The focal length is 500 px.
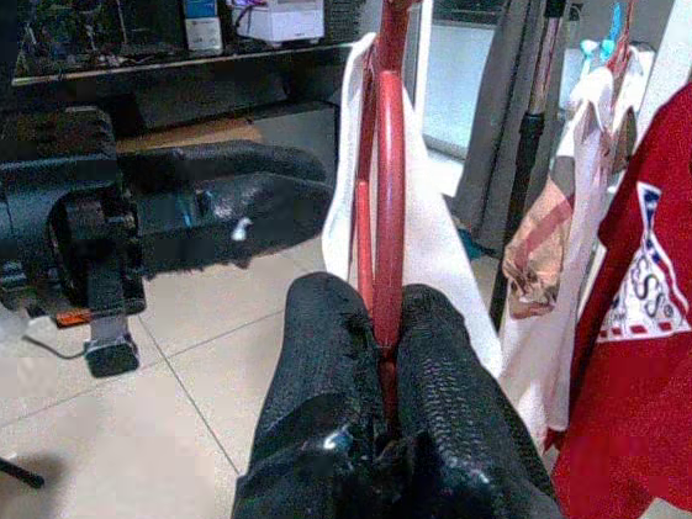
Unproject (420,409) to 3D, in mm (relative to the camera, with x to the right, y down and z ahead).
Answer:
(9, 19, 64)

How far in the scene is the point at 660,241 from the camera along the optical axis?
0.56 metres

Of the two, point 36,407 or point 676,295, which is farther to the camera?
point 36,407

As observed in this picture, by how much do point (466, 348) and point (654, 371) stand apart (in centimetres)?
61.6

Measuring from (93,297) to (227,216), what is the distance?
0.149 ft

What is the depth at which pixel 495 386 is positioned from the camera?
0.233 feet

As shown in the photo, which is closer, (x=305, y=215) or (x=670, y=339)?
(x=305, y=215)

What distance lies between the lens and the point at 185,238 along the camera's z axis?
15.2 cm

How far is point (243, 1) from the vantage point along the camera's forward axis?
4.959ft

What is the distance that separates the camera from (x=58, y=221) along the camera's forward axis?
0.13m

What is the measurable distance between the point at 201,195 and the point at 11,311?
6.3 centimetres

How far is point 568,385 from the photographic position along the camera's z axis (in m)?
0.68

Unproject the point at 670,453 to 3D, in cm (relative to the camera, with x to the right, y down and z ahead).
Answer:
(33.5, 20.0, 52.4)

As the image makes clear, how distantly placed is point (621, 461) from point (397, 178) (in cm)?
66.9

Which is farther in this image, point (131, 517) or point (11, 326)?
point (131, 517)

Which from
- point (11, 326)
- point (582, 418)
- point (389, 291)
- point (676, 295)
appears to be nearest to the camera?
point (389, 291)

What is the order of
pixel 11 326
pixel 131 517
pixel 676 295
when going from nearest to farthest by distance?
pixel 11 326
pixel 676 295
pixel 131 517

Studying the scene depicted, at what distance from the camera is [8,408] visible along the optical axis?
1.07 metres

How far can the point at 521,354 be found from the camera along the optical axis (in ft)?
2.07

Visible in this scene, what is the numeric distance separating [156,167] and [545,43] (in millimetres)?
606

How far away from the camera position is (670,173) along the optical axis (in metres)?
0.56

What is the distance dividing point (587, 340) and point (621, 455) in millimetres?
151

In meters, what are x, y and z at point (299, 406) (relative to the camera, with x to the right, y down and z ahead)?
(-0.006, 0.019, 0.063)
